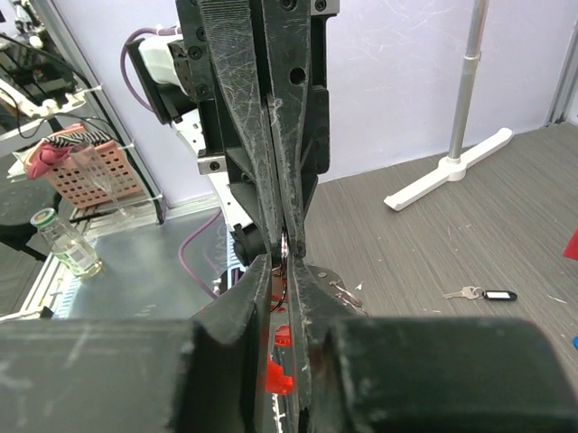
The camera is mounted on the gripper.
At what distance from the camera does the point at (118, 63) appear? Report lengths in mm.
679
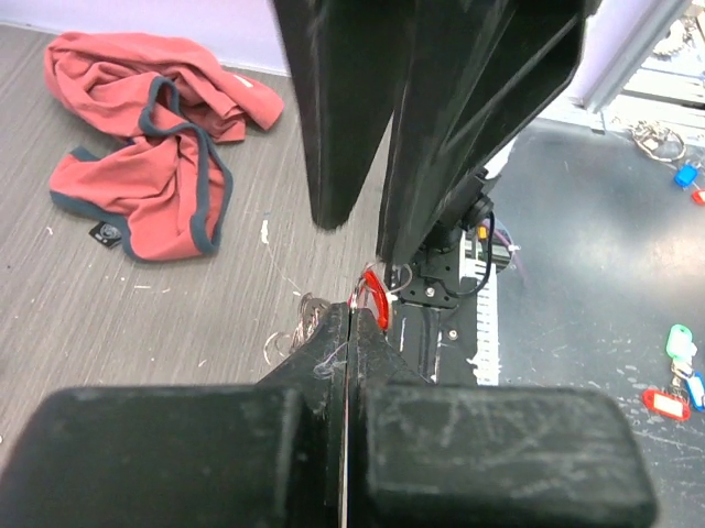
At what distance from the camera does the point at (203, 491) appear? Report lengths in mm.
30
